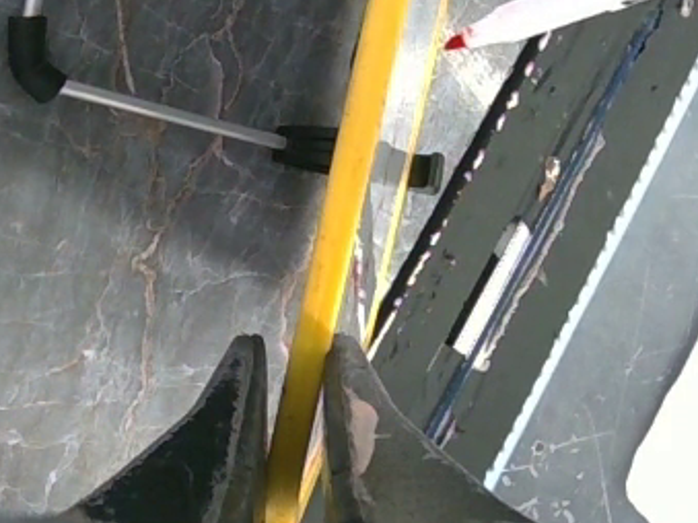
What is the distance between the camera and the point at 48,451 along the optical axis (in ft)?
0.948

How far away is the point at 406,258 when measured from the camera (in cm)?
38.5

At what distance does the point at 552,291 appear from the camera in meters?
0.456

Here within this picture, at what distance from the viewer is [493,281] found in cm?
42.5

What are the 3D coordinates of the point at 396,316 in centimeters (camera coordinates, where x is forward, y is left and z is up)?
(38.7, -2.0, -2.3)

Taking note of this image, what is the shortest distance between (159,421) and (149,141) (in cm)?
10.0

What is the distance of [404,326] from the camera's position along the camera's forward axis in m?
0.392

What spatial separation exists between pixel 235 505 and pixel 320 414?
0.024 m

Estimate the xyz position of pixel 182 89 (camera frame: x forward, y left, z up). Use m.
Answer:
(0.293, 0.056, 0.057)

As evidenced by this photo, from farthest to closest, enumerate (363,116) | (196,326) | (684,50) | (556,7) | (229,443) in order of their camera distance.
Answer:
(684,50) > (196,326) > (556,7) > (363,116) > (229,443)

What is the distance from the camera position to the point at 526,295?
0.441 meters

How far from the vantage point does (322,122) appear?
335 millimetres

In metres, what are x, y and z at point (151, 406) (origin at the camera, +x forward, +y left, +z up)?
(0.312, 0.070, -0.051)

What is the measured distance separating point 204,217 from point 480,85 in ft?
0.486

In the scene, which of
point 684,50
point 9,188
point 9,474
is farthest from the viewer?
point 684,50

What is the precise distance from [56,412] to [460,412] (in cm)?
20.3

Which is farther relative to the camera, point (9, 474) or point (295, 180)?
point (295, 180)

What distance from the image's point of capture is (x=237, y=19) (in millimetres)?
301

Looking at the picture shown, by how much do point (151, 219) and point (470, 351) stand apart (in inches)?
7.31

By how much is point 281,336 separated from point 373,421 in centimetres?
24.3

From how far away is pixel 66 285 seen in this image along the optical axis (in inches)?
11.04

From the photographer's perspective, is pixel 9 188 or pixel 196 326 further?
pixel 196 326

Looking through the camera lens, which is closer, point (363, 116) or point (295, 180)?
point (363, 116)
